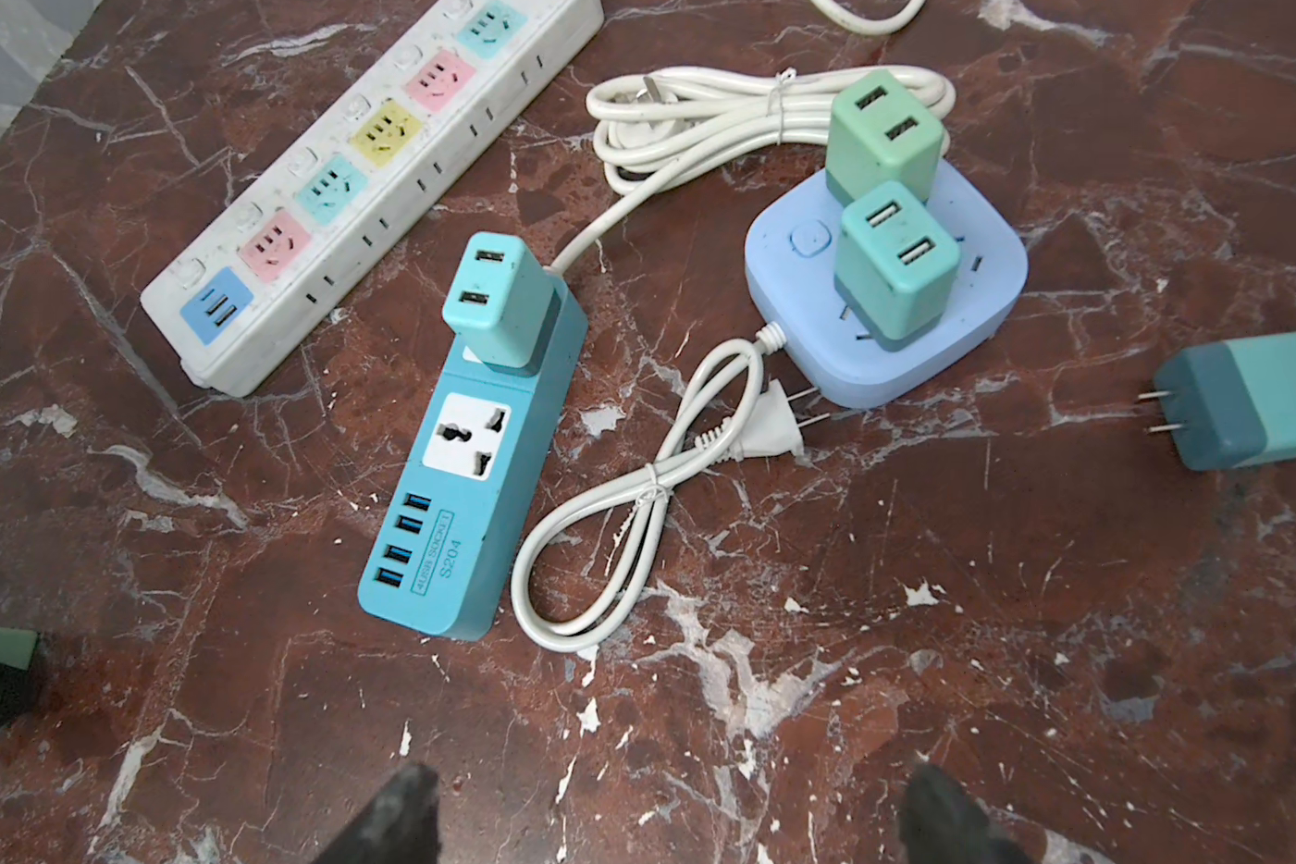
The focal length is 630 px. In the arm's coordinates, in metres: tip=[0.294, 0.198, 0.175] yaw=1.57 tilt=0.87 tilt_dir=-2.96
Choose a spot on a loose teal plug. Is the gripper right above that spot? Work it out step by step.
Loose teal plug: at (1255, 401)
Spot straight below the gripper: (743, 738)
Offset right in the picture ~ 0.191 m
Offset up in the picture ~ 0.105 m
Picture right, in the arm's axes = (cos(yaw), sin(yaw)) = (cos(1.57), sin(1.57)) = (0.001, 1.000)
Picture up, in the arm's axes = (-sin(yaw), cos(yaw)) = (-1.000, 0.001)
Move = offset right * picture right + offset up * picture up = 0.191 * (0.001, 1.000) + 0.105 * (-1.000, 0.001) = (-0.105, 0.191) m
New position = tip + move = (0.294, 0.198) + (-0.105, 0.191) = (0.189, 0.389) m
Distance to move = sqrt((-0.105)**2 + 0.191**2) = 0.218 m
Lined up (within 0.02 m)? 0.218 >= 0.02, so no
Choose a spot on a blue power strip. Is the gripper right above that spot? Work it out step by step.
Blue power strip: at (483, 452)
Spot straight below the gripper: (743, 738)
Offset right in the picture ~ -0.106 m
Offset up in the picture ~ 0.109 m
Picture right, in the arm's axes = (cos(yaw), sin(yaw)) = (cos(1.57), sin(1.57)) = (0.001, 1.000)
Picture up, in the arm's axes = (-sin(yaw), cos(yaw)) = (-1.000, 0.001)
Move = offset right * picture right + offset up * picture up = -0.106 * (0.001, 1.000) + 0.109 * (-1.000, 0.001) = (-0.109, -0.106) m
New position = tip + move = (0.294, 0.198) + (-0.109, -0.106) = (0.185, 0.092) m
Distance to move = sqrt((-0.109)**2 + (-0.106)**2) = 0.152 m
Lined up (within 0.02 m)? 0.152 >= 0.02, so no
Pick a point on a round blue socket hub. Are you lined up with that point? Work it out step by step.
Round blue socket hub: at (978, 300)
Spot straight below the gripper: (743, 738)
Offset right in the picture ~ 0.106 m
Offset up in the picture ~ 0.153 m
Picture right, in the arm's axes = (cos(yaw), sin(yaw)) = (cos(1.57), sin(1.57)) = (0.001, 1.000)
Picture up, in the arm's axes = (-sin(yaw), cos(yaw)) = (-1.000, 0.001)
Move = offset right * picture right + offset up * picture up = 0.106 * (0.001, 1.000) + 0.153 * (-1.000, 0.001) = (-0.153, 0.106) m
New position = tip + move = (0.294, 0.198) + (-0.153, 0.106) = (0.141, 0.304) m
Distance to move = sqrt((-0.153)**2 + 0.106**2) = 0.186 m
Lined up (within 0.02 m)? 0.186 >= 0.02, so no
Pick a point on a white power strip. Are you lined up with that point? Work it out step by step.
White power strip: at (372, 166)
Spot straight below the gripper: (743, 738)
Offset right in the picture ~ -0.187 m
Offset up in the picture ~ 0.272 m
Picture right, in the arm's axes = (cos(yaw), sin(yaw)) = (cos(1.57), sin(1.57)) = (0.001, 1.000)
Picture up, in the arm's axes = (-sin(yaw), cos(yaw)) = (-1.000, 0.001)
Move = offset right * picture right + offset up * picture up = -0.187 * (0.001, 1.000) + 0.272 * (-1.000, 0.001) = (-0.272, -0.187) m
New position = tip + move = (0.294, 0.198) + (-0.272, -0.187) = (0.022, 0.011) m
Distance to move = sqrt((-0.272)**2 + (-0.187)**2) = 0.330 m
Lined up (within 0.02 m)? 0.330 >= 0.02, so no
